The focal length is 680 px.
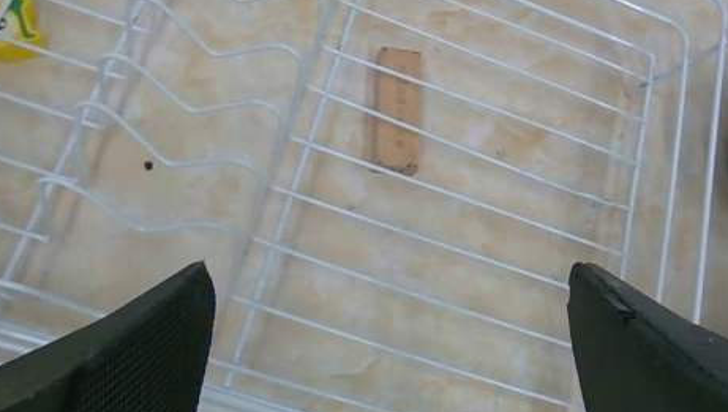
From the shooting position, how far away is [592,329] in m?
0.130

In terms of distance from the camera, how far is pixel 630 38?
0.463 metres

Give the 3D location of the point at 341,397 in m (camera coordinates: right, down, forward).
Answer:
(-0.011, 0.098, 0.352)

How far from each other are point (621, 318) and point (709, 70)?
16.80 inches

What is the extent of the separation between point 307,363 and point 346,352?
0.84 inches

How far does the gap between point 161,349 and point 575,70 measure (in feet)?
1.275

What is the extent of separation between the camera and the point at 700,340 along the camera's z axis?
0.321 ft

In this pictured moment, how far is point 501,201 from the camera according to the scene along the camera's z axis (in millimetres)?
406

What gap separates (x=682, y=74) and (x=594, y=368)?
39.6cm

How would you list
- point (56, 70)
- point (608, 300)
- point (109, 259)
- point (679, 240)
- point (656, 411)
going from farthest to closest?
point (679, 240), point (56, 70), point (109, 259), point (608, 300), point (656, 411)

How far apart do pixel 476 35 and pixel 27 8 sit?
0.261m

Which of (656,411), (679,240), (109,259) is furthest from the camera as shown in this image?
(679,240)

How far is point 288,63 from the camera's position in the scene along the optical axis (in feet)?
1.324

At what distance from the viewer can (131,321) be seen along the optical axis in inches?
4.33

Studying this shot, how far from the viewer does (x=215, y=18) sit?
15.84 inches

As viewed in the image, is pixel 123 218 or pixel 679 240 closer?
pixel 123 218

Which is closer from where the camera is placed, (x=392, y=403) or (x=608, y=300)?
(x=608, y=300)

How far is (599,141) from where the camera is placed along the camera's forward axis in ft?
1.420

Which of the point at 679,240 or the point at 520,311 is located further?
the point at 679,240

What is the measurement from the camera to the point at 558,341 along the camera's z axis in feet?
1.267

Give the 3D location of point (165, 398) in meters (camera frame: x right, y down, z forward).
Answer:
(-0.034, 0.033, 0.118)

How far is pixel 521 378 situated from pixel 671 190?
0.163 meters

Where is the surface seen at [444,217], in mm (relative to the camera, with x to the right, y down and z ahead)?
(47, 6, 396)
